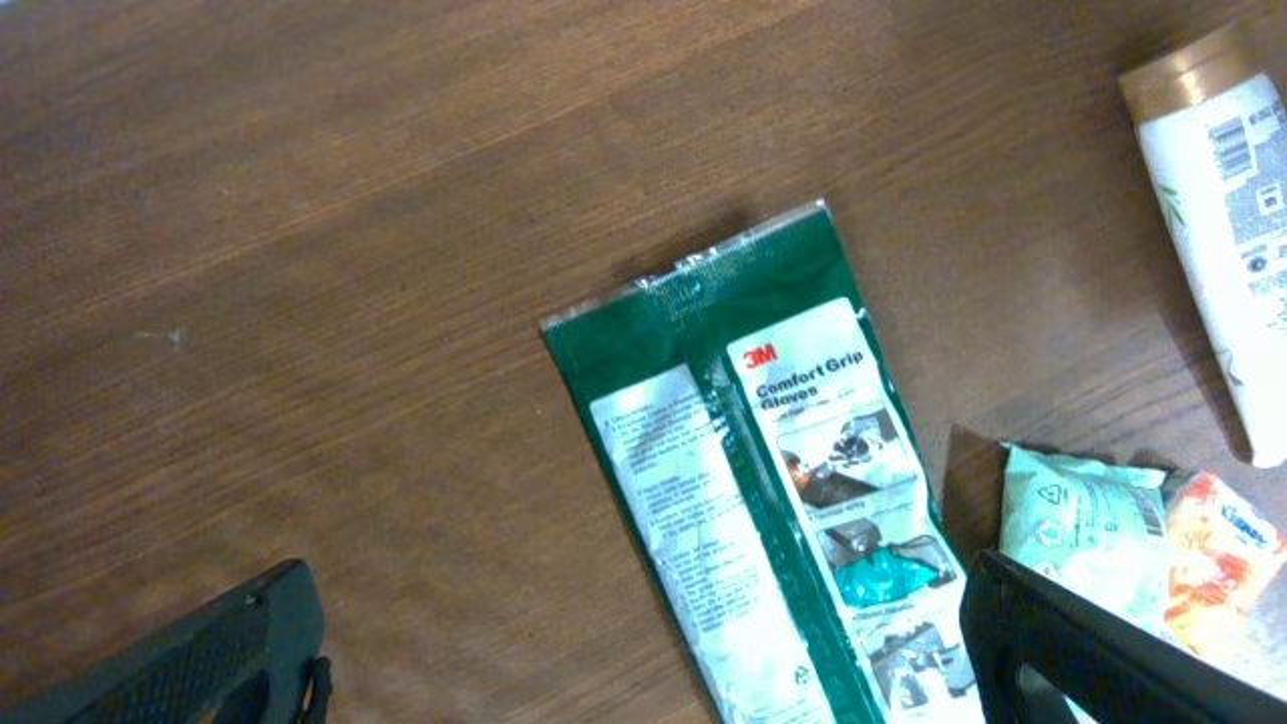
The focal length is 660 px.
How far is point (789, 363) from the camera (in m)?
0.299
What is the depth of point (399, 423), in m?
0.307
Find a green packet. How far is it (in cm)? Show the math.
Location: (720, 365)
Edges: (647, 561), (918, 453)
Size in the image = √((918 - 647)² + (561 - 453)²) = 292 px
Real size ≈ 13.4 cm
Depth = focal length · real size / size in the image = 660 · 13.4 / 292 = 30.3 cm
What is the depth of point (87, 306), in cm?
29.7
